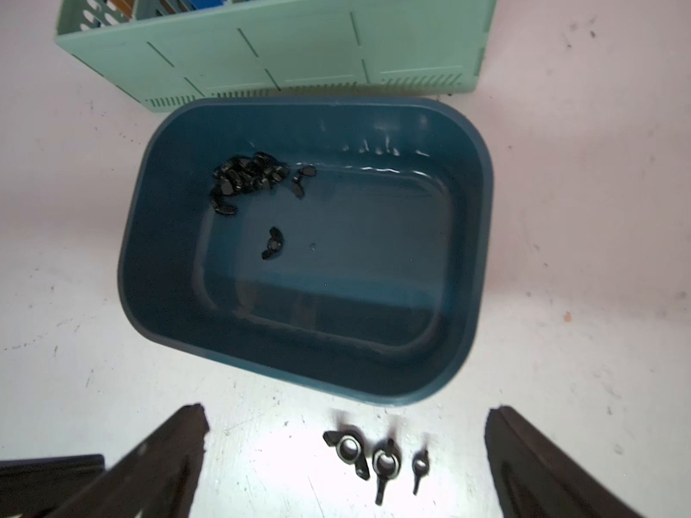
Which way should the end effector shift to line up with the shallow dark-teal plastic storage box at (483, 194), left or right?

Right

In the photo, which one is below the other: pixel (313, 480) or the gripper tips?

Pixel (313, 480)

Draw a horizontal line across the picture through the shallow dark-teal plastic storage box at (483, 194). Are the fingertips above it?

No

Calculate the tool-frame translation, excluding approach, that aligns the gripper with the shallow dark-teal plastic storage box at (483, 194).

Right 2.7 in, up 1.9 in

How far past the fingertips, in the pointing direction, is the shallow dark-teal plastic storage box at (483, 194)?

Approx. 3.7 in

